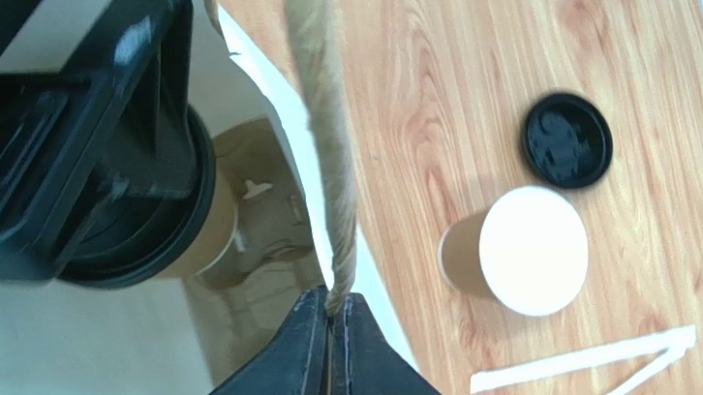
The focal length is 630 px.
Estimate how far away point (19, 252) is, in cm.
11.7
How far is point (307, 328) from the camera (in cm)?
11.5
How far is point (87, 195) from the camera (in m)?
0.145
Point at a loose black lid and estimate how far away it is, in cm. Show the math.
Position in the image: (567, 140)
Opposite edges: (566, 93), (566, 190)
Size in the image = 190 - 93 = 97 px
Actual size ≈ 8.7 cm
Distance = focal length * actual size / size in the image = 630 * 8.7 / 97 = 56.5 cm
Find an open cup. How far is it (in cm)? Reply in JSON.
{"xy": [521, 252], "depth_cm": 43.7}
